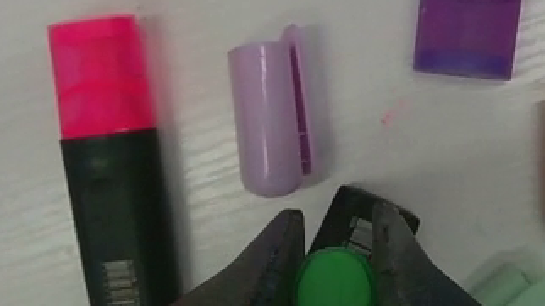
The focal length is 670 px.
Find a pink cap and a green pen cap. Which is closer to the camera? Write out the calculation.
Pink cap: pixel (97, 53), depth ≈ 17.9 cm
Green pen cap: pixel (334, 286), depth ≈ 12.0 cm
Comparison: 12.0 < 17.9
Closer to the camera: green pen cap
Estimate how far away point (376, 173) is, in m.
0.186
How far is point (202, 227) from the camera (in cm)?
19.3
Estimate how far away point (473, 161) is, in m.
0.183
